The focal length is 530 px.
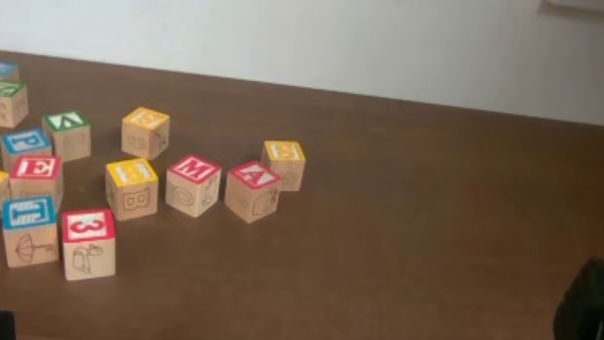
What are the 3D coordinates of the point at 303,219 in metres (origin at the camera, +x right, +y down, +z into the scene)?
(0.000, 0.038, 0.418)

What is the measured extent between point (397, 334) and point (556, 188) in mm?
288

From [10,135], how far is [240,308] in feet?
0.72

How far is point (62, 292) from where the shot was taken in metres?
0.31

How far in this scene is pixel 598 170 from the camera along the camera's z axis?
0.59 metres

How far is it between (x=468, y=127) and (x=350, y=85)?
0.477 ft

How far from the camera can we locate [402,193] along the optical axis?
476mm

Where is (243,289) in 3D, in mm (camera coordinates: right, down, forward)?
(-38, 76, 342)

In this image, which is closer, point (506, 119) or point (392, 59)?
point (392, 59)

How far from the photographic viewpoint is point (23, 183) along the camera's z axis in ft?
1.12

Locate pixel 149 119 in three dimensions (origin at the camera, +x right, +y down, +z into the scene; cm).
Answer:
(-13.1, -4.4, 44.0)

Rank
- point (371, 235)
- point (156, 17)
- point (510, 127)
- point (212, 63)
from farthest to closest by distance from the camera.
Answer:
1. point (510, 127)
2. point (212, 63)
3. point (156, 17)
4. point (371, 235)

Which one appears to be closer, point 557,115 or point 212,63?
point 212,63

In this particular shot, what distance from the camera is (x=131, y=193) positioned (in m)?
0.37

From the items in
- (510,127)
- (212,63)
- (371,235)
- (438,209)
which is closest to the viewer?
(371,235)

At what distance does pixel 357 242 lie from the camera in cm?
40.6

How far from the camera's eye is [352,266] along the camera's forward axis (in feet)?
1.26

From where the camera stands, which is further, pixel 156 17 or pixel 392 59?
pixel 392 59

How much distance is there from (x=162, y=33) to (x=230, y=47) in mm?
80

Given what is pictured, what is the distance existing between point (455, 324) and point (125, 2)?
0.46 metres

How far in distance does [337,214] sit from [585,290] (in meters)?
0.34

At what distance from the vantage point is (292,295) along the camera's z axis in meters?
0.35

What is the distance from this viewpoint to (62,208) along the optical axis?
37.2cm
